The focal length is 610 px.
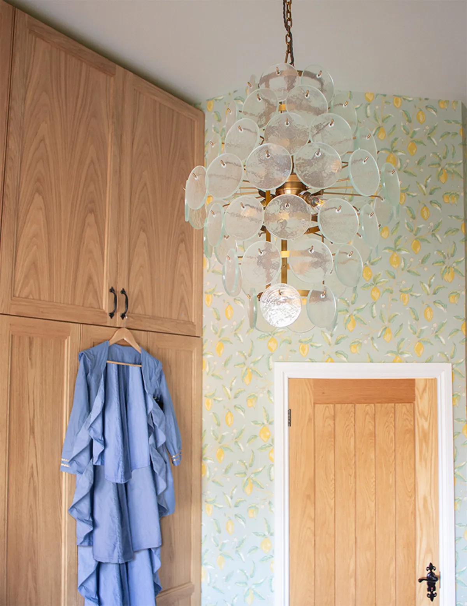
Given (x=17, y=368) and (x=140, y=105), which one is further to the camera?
(x=140, y=105)

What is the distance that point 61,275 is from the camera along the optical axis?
2.21 metres

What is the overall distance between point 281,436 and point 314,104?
162cm

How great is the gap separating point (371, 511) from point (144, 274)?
139cm

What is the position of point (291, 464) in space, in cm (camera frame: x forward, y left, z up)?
(265, -25, -69)

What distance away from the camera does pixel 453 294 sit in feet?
8.96

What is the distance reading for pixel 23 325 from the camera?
6.72 ft

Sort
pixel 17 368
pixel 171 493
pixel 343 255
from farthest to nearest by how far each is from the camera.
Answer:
pixel 171 493 > pixel 17 368 > pixel 343 255

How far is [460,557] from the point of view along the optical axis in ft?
8.45

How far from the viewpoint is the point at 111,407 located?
2.23 meters

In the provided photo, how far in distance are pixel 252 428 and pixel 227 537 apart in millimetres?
483

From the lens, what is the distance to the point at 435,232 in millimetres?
2770

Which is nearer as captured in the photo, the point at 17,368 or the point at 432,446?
the point at 17,368

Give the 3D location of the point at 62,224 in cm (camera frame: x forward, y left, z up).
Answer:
(222, 62, 29)

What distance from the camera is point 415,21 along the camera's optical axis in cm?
228

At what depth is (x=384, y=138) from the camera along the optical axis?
2812 mm

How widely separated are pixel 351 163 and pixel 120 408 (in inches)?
53.0

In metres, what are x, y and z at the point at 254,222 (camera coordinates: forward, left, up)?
(1.30, -0.04, 0.17)

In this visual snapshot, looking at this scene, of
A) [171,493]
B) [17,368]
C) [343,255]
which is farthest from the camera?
[171,493]

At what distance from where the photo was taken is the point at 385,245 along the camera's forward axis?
2.74m

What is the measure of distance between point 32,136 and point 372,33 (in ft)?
4.36

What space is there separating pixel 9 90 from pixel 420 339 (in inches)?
75.2
